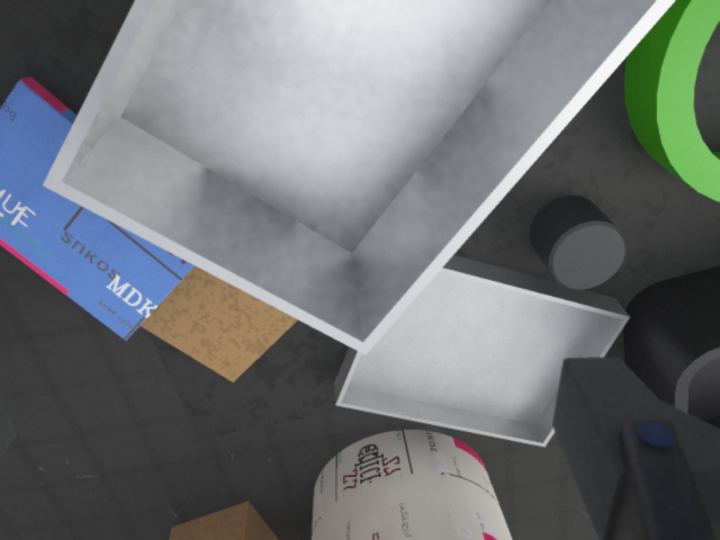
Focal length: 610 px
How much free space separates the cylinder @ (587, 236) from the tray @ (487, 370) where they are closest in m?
approximately 0.010 m
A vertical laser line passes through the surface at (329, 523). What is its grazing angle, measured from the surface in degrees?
approximately 3°
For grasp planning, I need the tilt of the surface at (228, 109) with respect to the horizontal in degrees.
approximately 0°
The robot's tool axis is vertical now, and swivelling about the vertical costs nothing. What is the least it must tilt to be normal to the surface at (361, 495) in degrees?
approximately 88°
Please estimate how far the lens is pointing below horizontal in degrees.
approximately 59°
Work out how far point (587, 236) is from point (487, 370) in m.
approximately 0.087 m
